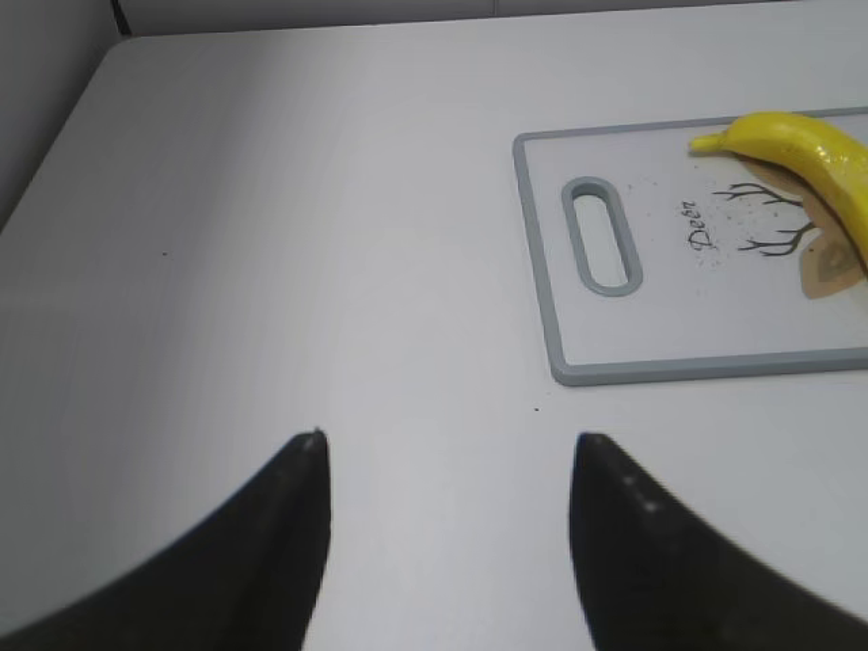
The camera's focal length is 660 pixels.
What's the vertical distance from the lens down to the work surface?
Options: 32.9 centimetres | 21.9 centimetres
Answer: 32.9 centimetres
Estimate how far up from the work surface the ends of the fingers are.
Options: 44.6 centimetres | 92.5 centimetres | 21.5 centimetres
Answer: 21.5 centimetres
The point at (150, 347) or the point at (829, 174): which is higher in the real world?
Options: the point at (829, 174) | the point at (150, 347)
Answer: the point at (829, 174)
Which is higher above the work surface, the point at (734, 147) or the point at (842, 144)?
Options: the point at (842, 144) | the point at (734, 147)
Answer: the point at (842, 144)
